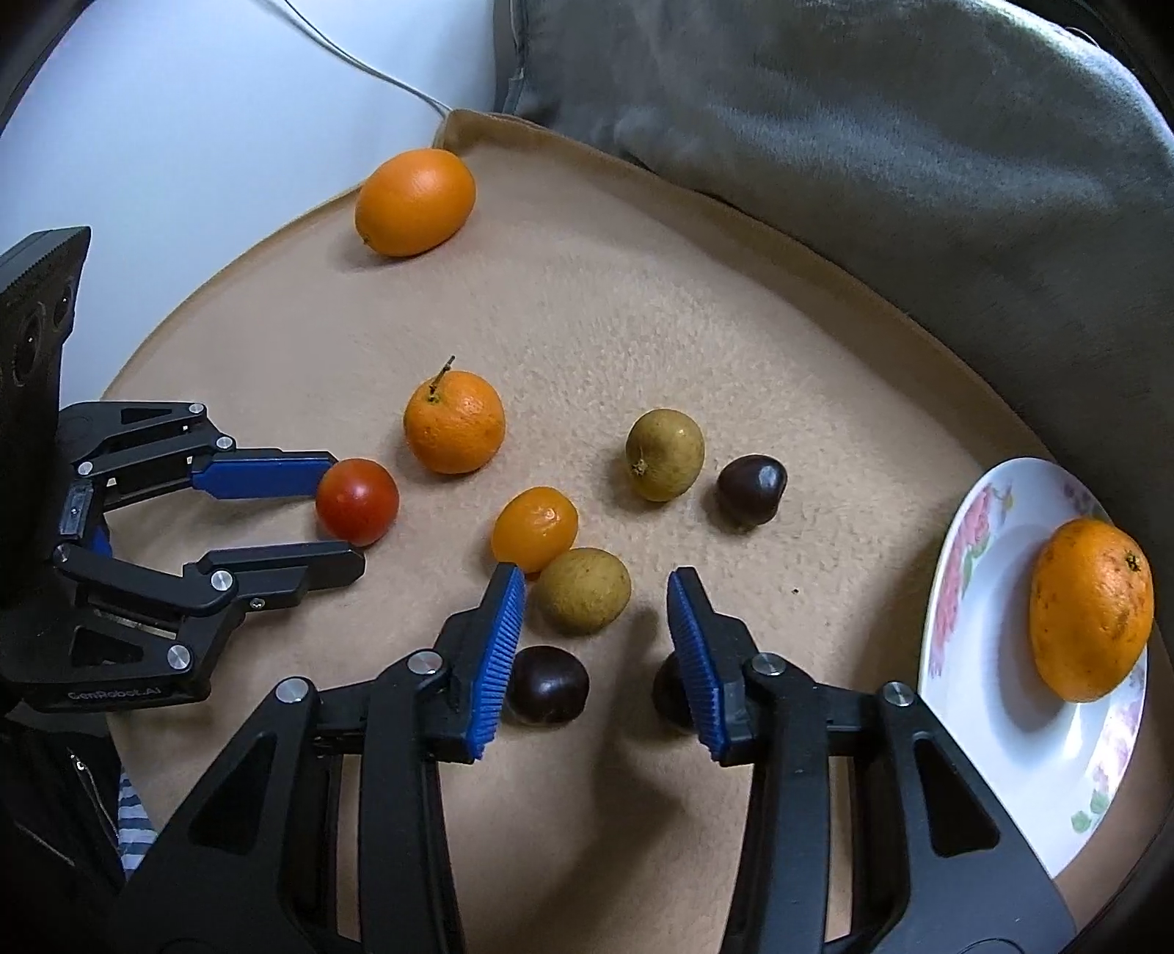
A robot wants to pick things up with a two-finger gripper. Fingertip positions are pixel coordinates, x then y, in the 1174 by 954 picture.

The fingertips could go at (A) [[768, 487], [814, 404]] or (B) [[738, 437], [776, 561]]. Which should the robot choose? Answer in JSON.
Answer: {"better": "B", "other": "finger_hits_object"}

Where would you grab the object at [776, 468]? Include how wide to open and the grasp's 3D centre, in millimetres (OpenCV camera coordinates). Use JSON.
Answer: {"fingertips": [[707, 547], [791, 456]], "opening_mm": 48, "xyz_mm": [54, 12, 145]}

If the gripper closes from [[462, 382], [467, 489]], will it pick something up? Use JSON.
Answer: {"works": true}

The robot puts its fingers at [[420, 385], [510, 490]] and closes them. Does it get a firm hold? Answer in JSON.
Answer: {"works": true}

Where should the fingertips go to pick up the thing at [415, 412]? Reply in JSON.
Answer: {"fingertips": [[379, 425], [553, 445]]}

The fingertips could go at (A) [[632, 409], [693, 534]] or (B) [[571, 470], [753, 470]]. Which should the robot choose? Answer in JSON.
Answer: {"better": "A", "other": "blocked"}

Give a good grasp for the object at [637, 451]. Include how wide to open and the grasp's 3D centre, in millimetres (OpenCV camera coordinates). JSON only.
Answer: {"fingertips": [[628, 386], [704, 564]], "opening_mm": 72, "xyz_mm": [25, 1, 151]}

